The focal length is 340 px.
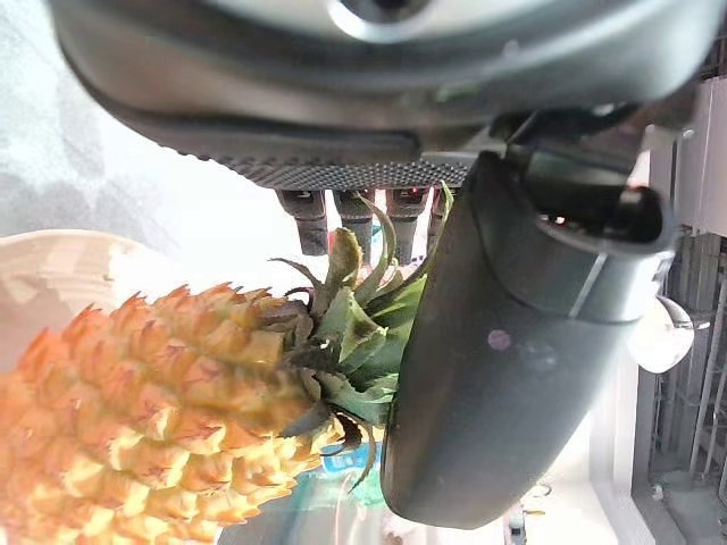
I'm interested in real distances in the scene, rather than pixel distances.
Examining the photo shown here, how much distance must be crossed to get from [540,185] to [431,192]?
0.07 metres

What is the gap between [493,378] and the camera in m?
0.06

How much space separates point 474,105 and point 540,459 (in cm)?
7.2

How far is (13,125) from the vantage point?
48.2cm

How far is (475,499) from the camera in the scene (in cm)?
8.9

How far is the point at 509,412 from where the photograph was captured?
2.66 inches

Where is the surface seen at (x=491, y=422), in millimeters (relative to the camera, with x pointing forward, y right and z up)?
(71, 23, -27)

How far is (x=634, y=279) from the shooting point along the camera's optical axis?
5.2 centimetres

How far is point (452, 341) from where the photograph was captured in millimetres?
65

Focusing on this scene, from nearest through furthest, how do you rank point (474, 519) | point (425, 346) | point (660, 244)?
point (660, 244) → point (425, 346) → point (474, 519)

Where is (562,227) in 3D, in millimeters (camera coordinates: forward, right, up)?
(50, 27, 9)

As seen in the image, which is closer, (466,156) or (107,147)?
(466,156)

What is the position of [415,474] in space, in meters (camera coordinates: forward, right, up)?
(0.087, 0.009, -0.045)

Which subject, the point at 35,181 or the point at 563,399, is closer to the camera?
the point at 563,399

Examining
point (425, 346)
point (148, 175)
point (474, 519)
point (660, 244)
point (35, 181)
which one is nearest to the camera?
point (660, 244)

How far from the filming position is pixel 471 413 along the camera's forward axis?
7.0cm

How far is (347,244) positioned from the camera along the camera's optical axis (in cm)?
11.5

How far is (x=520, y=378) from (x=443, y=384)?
0.59 inches

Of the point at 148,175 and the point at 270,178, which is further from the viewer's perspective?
the point at 148,175

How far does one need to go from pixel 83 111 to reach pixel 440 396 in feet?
2.65

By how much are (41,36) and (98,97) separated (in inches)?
31.40

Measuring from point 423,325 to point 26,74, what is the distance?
782mm

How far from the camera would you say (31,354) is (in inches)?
4.68
